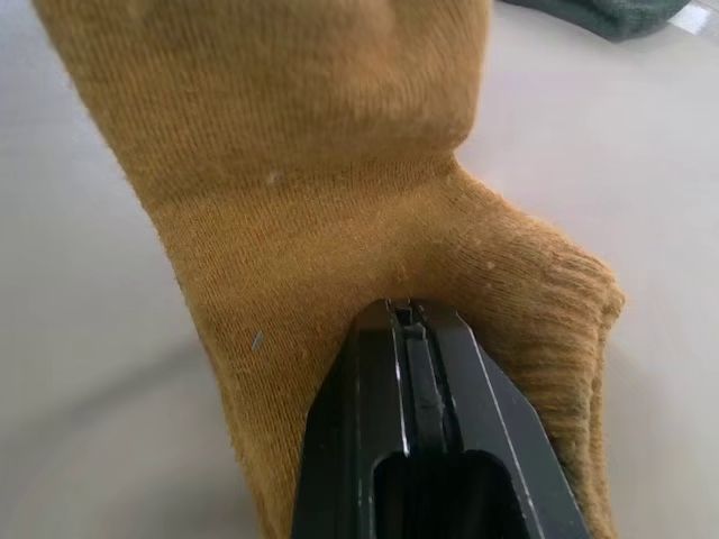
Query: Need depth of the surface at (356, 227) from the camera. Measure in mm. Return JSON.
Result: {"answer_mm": 99}
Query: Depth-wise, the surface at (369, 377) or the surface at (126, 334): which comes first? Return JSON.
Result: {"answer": "surface at (369, 377)"}
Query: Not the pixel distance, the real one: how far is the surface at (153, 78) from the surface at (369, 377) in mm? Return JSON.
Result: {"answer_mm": 57}
